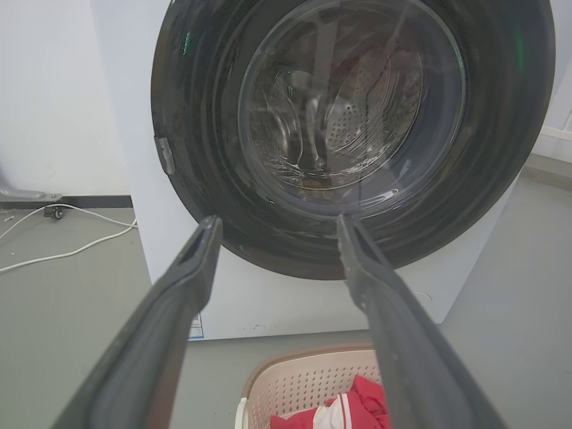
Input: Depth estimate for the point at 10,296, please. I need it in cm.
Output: The depth is 74.7 centimetres.
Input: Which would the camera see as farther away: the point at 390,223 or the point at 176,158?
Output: That's the point at 390,223.
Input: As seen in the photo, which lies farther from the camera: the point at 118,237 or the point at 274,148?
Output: The point at 118,237.
